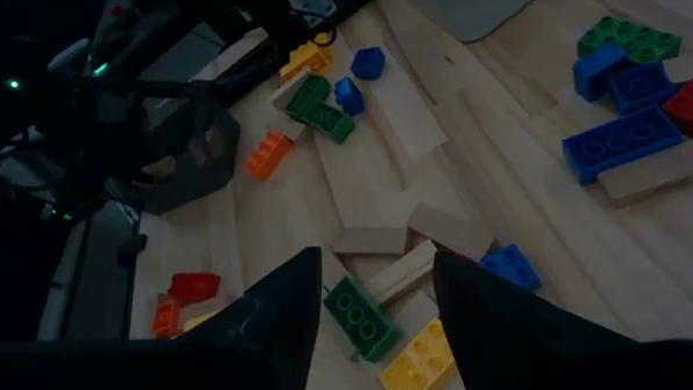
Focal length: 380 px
(1) Camera distance of the surface at [627, 29]? Round it.
Solution: approx. 12 inches
(2) the depth at the surface at [548, 276]? Round it.
Solution: approx. 11 inches
(3) Which is closer to where the photo was taken from, the surface at [182, 160] or the surface at [330, 389]?
Solution: the surface at [330, 389]
(4) Is the surface at [53, 197] more distant from the camera than 10 inches?
Solution: yes
